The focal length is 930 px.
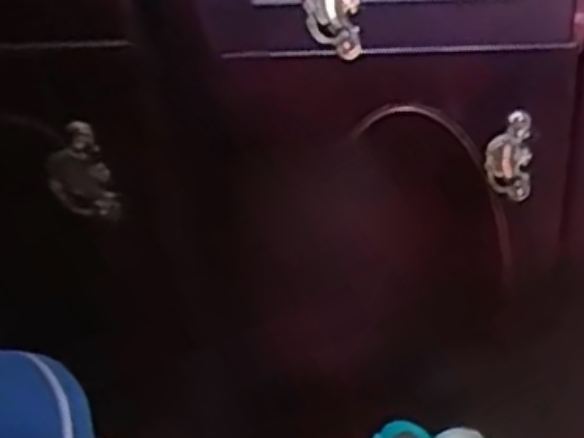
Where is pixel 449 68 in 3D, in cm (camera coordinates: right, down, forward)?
(12.7, -12.1, 74.5)

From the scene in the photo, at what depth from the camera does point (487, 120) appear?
2.561ft

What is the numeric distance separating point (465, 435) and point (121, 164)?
440 mm

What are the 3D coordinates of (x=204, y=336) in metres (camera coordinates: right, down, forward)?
(-0.083, 0.120, 0.976)

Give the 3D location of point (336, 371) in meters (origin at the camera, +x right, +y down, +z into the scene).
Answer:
(0.053, 0.173, 1.060)

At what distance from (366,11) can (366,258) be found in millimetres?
334

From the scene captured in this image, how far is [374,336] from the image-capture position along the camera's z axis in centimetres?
105.0

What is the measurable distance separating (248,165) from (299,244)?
131 mm

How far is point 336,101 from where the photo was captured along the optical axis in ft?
2.514

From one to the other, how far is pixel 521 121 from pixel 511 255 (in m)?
0.172

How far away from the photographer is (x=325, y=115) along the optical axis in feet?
2.549

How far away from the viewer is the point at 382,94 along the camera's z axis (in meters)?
0.764

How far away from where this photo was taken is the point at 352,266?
0.974m

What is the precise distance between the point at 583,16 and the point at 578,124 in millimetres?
104

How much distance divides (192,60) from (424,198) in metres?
0.322

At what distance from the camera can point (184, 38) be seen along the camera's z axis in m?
0.704

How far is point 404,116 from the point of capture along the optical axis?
0.787 m

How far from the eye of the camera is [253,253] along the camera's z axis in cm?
91.9
